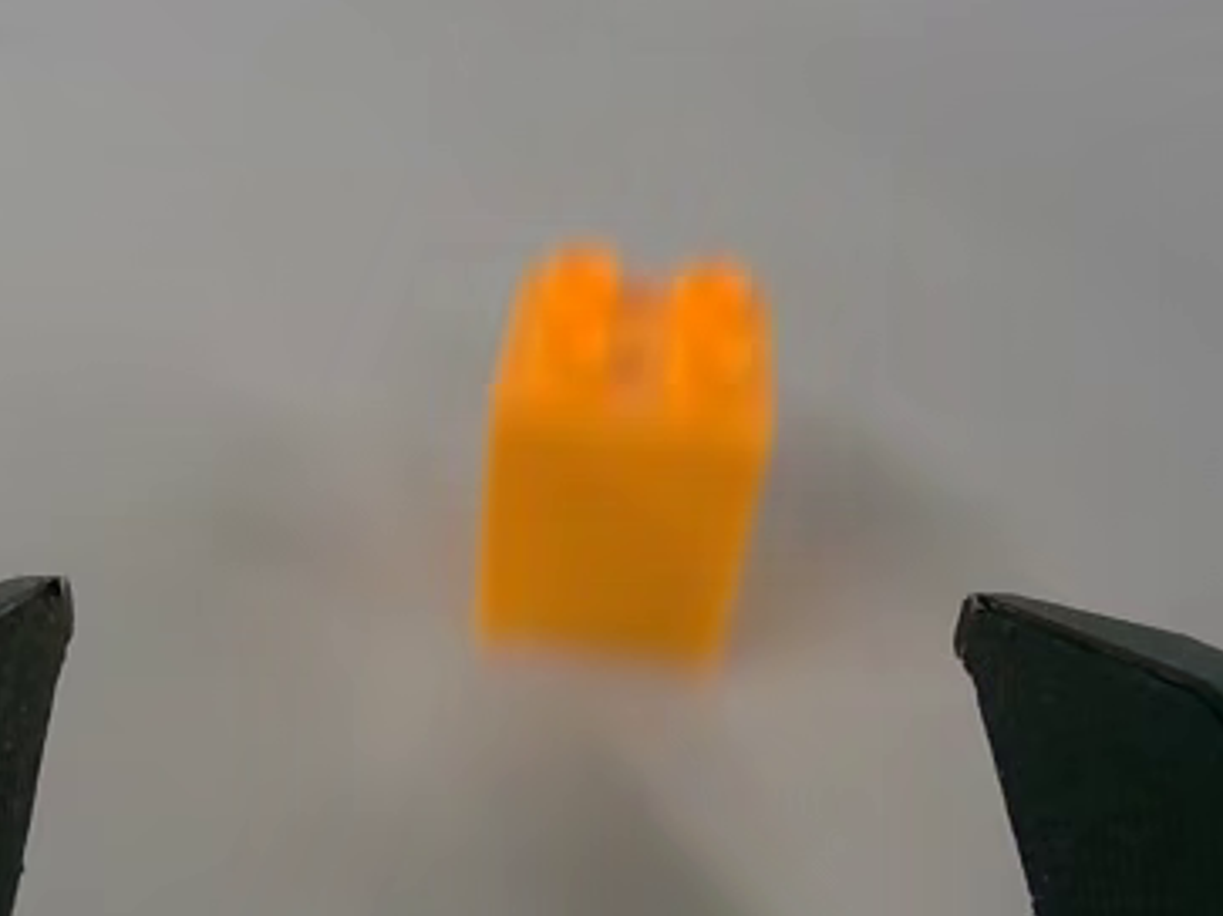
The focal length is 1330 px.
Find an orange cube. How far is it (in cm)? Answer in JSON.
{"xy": [628, 456], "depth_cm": 16.0}
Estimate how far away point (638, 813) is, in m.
0.154
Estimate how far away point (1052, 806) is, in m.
0.088
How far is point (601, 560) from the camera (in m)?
0.169
